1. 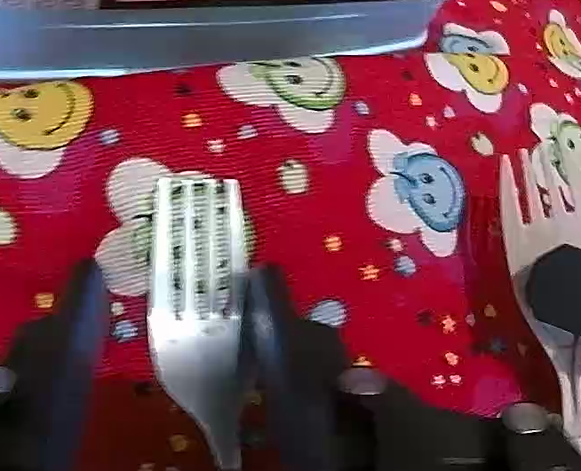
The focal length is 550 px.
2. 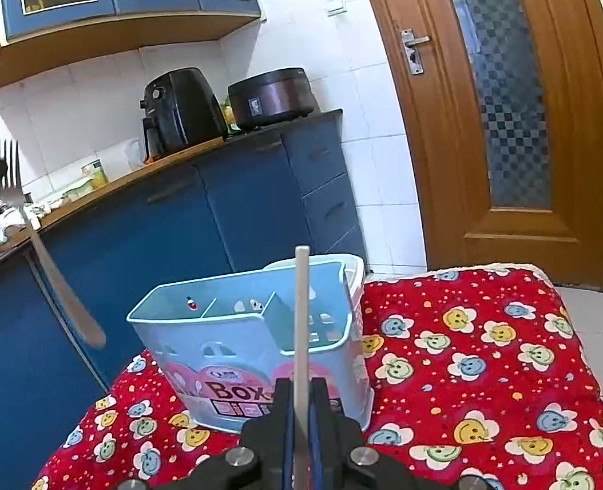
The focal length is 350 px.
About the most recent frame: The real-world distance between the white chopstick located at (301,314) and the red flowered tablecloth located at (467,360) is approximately 270 millimetres.
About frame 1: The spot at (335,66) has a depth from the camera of 161 millimetres.
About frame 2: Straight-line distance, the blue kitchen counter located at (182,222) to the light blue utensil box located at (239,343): 646 millimetres.
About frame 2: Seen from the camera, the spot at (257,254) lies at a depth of 1047 millimetres.
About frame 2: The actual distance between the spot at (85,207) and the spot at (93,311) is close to 216 millimetres.
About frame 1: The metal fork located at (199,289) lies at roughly 123 millimetres from the camera.
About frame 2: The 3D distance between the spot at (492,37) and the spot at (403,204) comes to 806 millimetres.
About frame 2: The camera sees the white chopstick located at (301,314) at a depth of 116 millimetres.
